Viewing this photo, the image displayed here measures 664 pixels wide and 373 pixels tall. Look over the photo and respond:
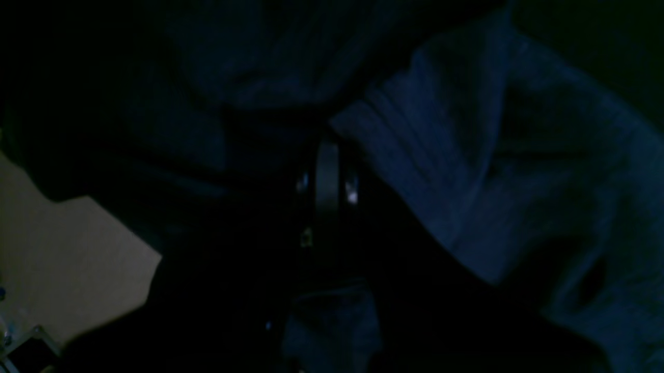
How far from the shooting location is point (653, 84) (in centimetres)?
10.7

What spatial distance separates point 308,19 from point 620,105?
12.7 cm

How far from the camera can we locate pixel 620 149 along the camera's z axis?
0.113m

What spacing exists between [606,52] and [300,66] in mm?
118

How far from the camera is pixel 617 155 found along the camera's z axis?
0.371 ft

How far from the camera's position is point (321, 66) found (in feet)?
0.370

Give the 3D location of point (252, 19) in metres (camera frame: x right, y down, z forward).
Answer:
(-0.032, -0.068, 0.114)

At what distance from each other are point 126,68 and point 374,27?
0.356 ft

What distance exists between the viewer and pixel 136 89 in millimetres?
124

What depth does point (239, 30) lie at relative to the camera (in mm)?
115

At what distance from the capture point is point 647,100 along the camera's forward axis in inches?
4.28

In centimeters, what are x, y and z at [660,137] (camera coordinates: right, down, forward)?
(13.0, -2.0, 11.0)

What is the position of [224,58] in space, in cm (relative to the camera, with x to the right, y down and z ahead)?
(-4.4, -5.2, 11.5)

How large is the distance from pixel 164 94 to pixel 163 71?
1.0cm

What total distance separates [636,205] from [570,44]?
0.232 ft

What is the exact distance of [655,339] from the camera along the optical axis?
0.124 metres

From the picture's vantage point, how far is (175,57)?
0.395ft

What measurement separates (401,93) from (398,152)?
0.073 feet
